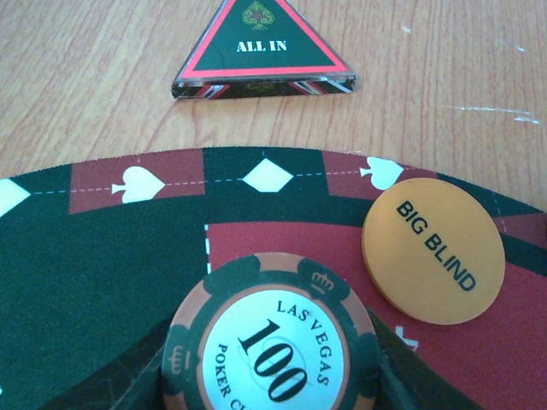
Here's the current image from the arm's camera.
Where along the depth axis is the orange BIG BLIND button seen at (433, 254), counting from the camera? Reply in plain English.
Looking through the camera, the orange BIG BLIND button seen at (433, 254) is about 4.3 in away.
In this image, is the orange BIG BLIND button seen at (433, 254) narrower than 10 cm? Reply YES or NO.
YES
